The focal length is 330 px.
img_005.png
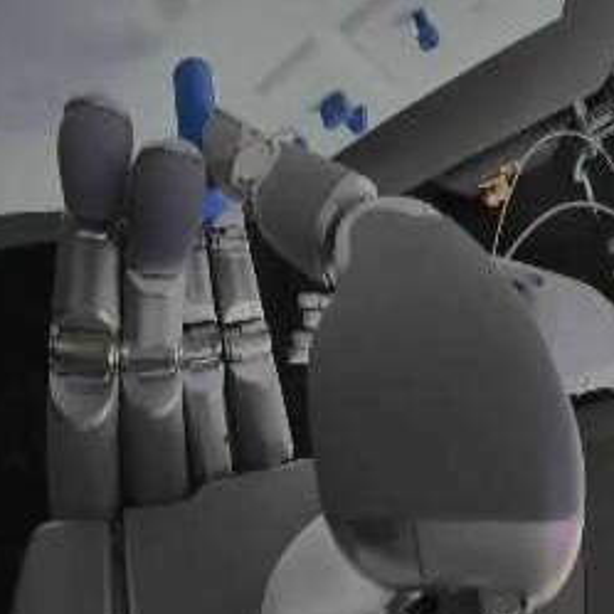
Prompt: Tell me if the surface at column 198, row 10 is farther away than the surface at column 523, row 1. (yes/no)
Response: No.

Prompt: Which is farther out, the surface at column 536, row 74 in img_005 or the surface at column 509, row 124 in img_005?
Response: surface at column 509, row 124 in img_005

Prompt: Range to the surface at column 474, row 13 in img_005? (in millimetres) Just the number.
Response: 179

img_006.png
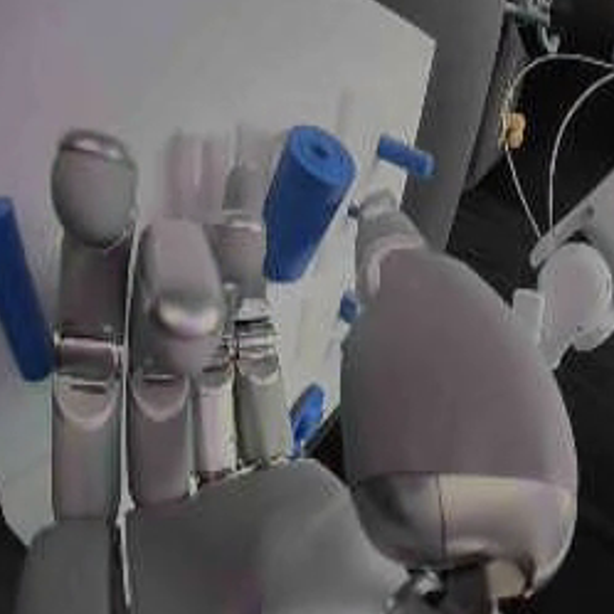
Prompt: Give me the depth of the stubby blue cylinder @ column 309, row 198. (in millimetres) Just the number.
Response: 142

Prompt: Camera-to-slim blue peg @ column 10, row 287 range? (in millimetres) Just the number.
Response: 73

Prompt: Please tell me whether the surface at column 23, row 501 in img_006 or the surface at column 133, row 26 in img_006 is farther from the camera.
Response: surface at column 23, row 501 in img_006

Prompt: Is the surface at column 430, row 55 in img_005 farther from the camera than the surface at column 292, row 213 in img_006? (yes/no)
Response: Yes.

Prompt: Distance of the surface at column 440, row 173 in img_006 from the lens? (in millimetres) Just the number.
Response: 452

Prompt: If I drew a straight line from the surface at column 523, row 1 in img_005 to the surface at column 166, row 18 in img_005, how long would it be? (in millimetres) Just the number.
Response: 251

